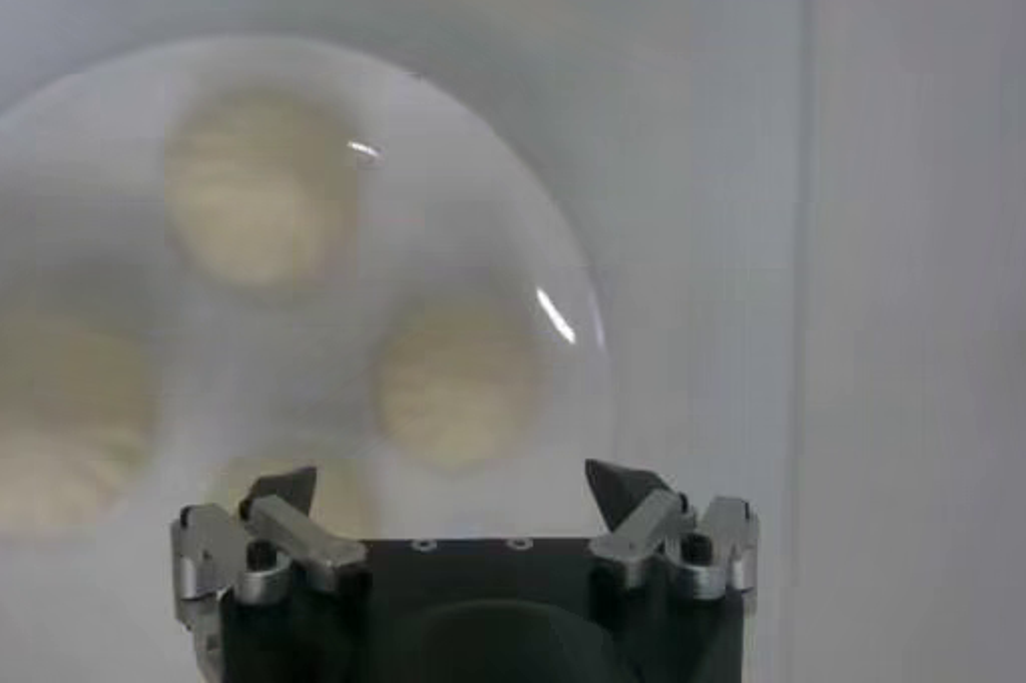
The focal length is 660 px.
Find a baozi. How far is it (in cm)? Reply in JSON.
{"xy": [457, 385], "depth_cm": 32.5}
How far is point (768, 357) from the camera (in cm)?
42.5
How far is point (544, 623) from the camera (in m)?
0.133
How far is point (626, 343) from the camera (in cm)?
37.6
